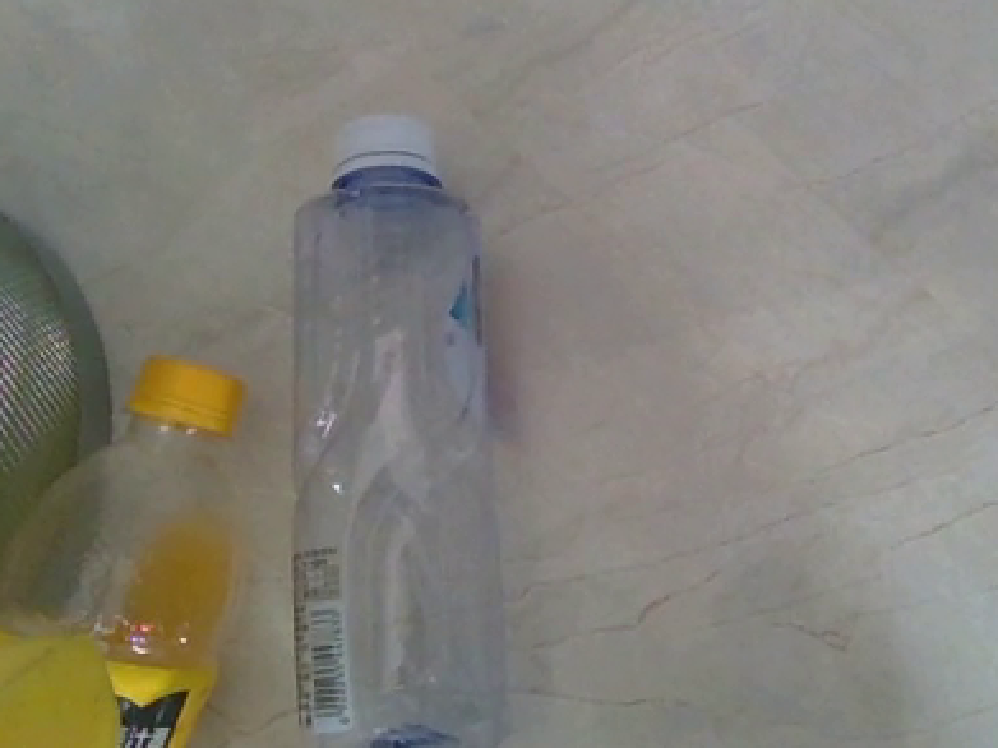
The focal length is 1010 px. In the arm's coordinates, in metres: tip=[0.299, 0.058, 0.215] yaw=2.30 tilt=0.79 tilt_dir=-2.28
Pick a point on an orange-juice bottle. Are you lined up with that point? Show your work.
Orange-juice bottle: pixel (126, 555)
Spot straight below the gripper: (707, 653)
Error right in the picture ≈ -0.152 m
Error up in the picture ≈ 0.027 m
Picture right, in the arm's axes = (cos(yaw), sin(yaw)) = (cos(2.30), sin(2.30)) = (-0.666, 0.746)
Picture up, in the arm's axes = (-sin(yaw), cos(yaw)) = (-0.746, -0.666)
Move = error right × picture right + error up × picture up = -0.152 × (-0.666, 0.746) + 0.027 × (-0.746, -0.666) = (0.081, -0.131) m
Target = tip + move = (0.299, 0.058) + (0.081, -0.131) = (0.380, -0.073) m
Distance to move = √(0.081² + (-0.131)²) = 0.154 m
Lined up (within 0.02 m)? 0.154 ≥ 0.02, so no
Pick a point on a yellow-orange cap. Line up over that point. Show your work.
Yellow-orange cap: pixel (187, 394)
Spot straight below the gripper: (707, 653)
Error right in the picture ≈ -0.141 m
Error up in the picture ≈ 0.071 m
Picture right, in the arm's axes = (cos(yaw), sin(yaw)) = (cos(2.30), sin(2.30)) = (-0.666, 0.746)
Picture up, in the arm's axes = (-sin(yaw), cos(yaw)) = (-0.746, -0.666)
Move = error right × picture right + error up × picture up = -0.141 × (-0.666, 0.746) + 0.071 × (-0.746, -0.666) = (0.041, -0.152) m
Target = tip + move = (0.299, 0.058) + (0.041, -0.152) = (0.340, -0.094) m
Distance to move = √(0.041² + (-0.152)²) = 0.157 m
Lined up to begin with (within 0.02 m)? 0.157 ≥ 0.02, so no
